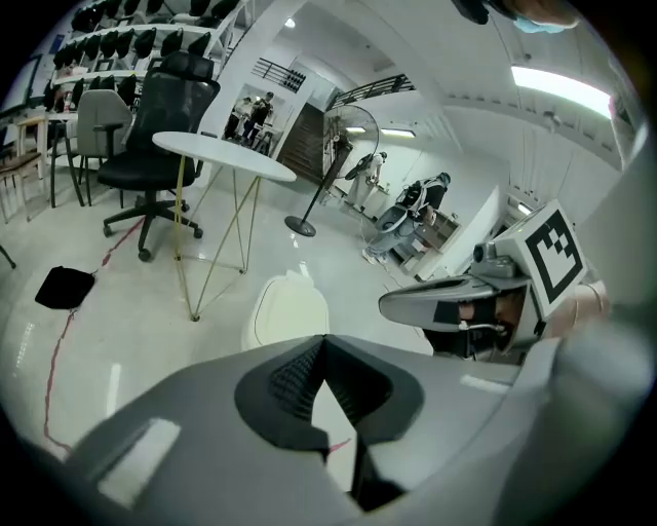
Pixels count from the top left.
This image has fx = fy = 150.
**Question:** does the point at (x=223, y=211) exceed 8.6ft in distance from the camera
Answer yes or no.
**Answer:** No

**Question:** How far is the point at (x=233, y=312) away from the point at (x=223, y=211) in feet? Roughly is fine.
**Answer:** 3

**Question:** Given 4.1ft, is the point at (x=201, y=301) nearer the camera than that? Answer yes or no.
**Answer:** Yes

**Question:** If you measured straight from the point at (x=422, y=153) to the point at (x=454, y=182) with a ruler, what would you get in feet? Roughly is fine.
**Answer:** 4

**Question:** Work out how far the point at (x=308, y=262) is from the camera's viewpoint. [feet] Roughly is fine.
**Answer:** 4

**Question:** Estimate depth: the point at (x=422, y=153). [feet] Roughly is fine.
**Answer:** 9

